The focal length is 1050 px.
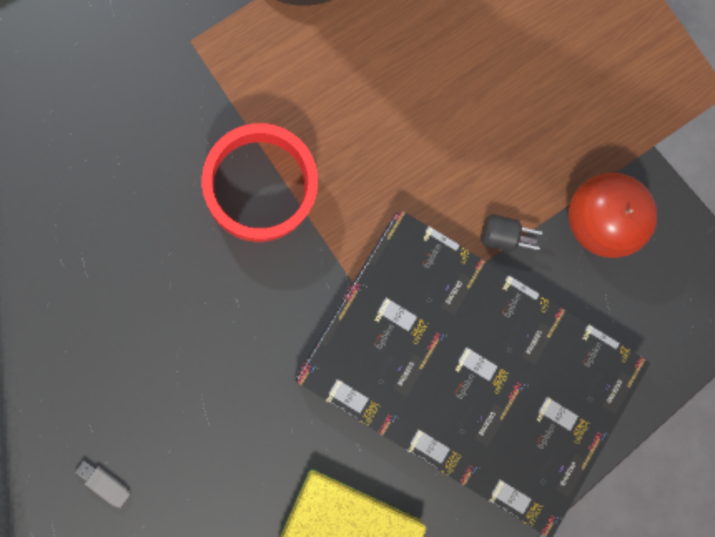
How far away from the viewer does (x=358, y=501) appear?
840 millimetres

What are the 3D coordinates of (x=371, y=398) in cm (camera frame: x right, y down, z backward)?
(1.1, 10.2, -84.0)

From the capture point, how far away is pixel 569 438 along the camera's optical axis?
857mm

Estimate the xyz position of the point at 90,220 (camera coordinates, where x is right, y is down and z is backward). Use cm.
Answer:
(-21.9, -3.9, -85.2)

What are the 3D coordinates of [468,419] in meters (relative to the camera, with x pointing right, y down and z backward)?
(0.087, 0.119, -0.848)

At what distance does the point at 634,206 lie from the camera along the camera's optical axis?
2.741 feet

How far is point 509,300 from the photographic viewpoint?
85.5cm

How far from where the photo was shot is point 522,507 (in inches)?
33.50

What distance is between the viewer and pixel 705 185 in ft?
5.58

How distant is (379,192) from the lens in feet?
2.88

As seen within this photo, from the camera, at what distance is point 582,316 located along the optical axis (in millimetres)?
894

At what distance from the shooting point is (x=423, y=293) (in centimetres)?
84.7
